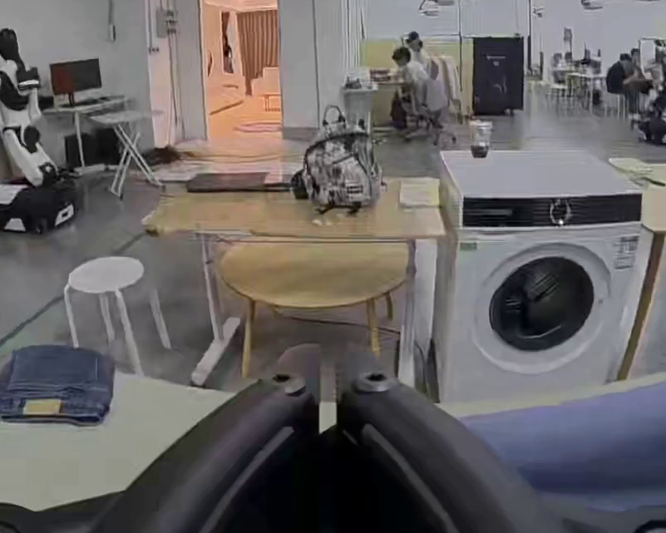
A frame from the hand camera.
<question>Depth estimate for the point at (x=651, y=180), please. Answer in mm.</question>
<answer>1620 mm</answer>
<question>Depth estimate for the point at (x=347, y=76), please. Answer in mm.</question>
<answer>5944 mm</answer>
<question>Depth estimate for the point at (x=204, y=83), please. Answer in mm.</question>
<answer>5974 mm</answer>
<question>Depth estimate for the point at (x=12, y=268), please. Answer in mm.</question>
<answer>2696 mm</answer>
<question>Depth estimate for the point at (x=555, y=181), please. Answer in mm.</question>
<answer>1364 mm</answer>
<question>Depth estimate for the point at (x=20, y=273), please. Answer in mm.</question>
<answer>2677 mm</answer>
